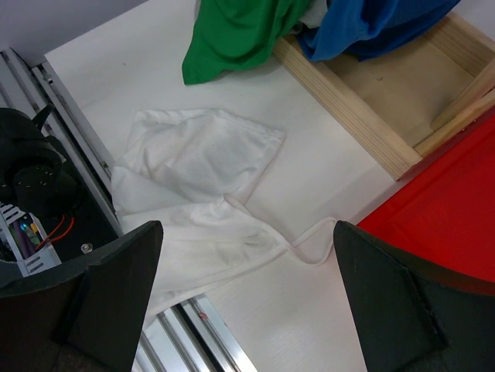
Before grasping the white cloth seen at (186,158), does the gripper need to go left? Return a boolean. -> True
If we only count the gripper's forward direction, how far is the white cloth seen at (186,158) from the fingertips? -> 0.226 meters ahead.
